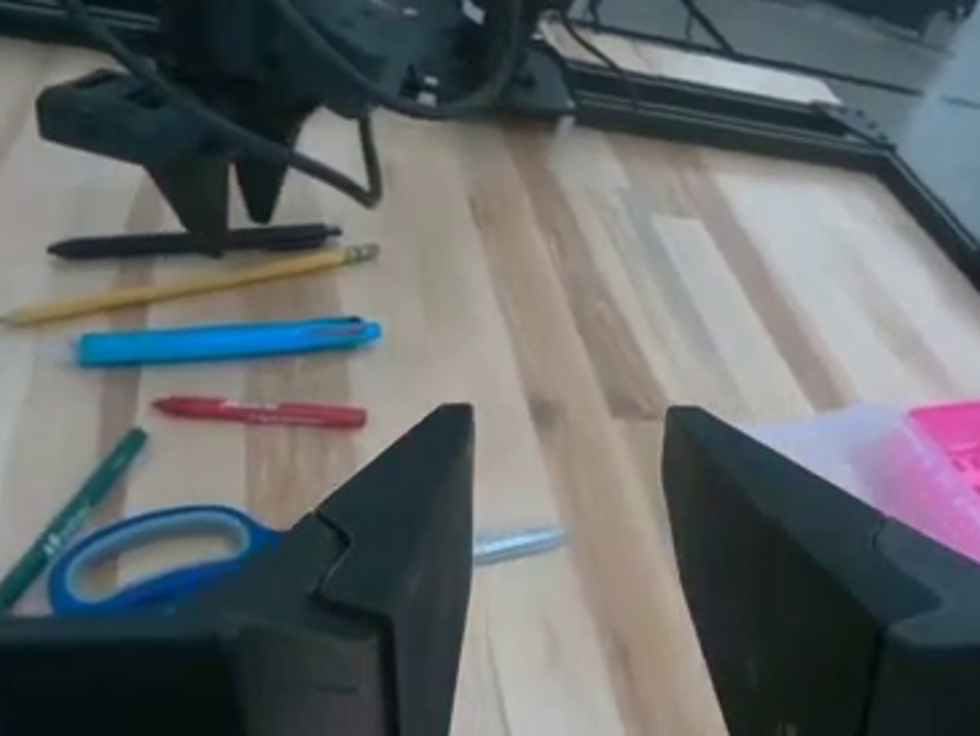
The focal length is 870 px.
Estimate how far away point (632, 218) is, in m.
0.59
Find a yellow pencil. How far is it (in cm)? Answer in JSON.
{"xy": [358, 253], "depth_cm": 47.0}
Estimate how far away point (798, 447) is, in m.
0.42
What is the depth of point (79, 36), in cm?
54.2
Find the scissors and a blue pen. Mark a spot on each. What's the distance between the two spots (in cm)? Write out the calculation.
Scissors: pixel (213, 522), depth ≈ 32.1 cm
Blue pen: pixel (237, 339), depth ≈ 38.9 cm
Difference across the image ≈ 6.4 cm
Depth difference = 38.9 - 32.1 = 6.8 cm
Distance = sqrt(difference across the image^2 + depth difference^2) = sqrt(6.4^2 + 6.8^2) = 9.3 cm
